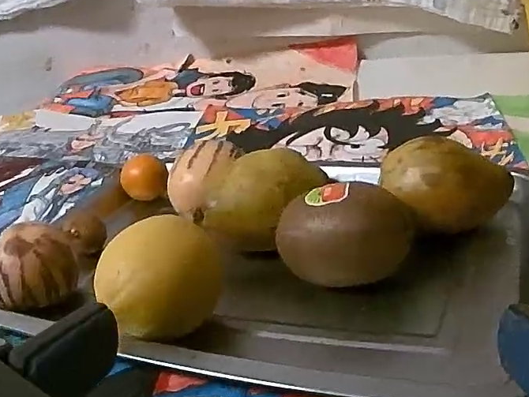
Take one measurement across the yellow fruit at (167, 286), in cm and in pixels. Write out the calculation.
Actual span ≈ 5.4 cm
Edges: (124, 230), (198, 326)
Span in pixels = √((198 − 124)² + (326 − 230)²) = 121 px
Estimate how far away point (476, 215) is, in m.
0.300
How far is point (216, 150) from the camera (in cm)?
35.3
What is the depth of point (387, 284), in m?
0.287
